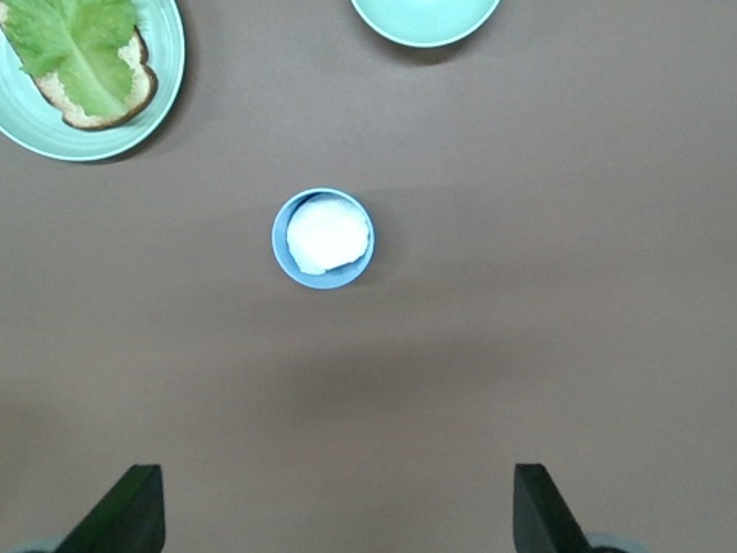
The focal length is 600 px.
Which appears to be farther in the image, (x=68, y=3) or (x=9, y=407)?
(x=9, y=407)

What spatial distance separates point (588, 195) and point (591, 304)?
0.10m

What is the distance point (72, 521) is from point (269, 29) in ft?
1.75

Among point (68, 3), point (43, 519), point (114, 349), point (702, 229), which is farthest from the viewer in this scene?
point (43, 519)

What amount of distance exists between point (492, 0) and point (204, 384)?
44.0 cm

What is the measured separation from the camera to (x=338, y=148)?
21.50 inches

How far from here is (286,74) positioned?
0.53 m

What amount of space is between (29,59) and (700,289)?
0.65m

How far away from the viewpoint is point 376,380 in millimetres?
592

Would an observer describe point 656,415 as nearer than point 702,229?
No

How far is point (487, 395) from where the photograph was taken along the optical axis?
1.945 feet

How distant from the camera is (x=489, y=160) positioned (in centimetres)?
54.6

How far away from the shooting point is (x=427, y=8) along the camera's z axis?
508mm

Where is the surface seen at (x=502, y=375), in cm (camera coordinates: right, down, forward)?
(13.2, 9.7, 58.8)

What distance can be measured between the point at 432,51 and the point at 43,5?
33.5 centimetres

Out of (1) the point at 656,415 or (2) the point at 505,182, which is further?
(1) the point at 656,415

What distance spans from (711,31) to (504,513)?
0.51 meters

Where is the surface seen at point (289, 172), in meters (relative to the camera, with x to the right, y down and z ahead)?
(-0.073, -0.097, 0.552)

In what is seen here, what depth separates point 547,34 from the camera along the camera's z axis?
1.711 ft

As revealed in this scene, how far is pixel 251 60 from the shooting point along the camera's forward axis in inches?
20.93

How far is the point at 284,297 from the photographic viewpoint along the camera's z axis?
57.6cm

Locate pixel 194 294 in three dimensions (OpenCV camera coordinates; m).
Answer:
(-0.168, 0.017, 0.577)

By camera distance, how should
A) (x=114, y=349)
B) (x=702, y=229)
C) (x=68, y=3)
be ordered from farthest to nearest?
(x=114, y=349) > (x=702, y=229) > (x=68, y=3)
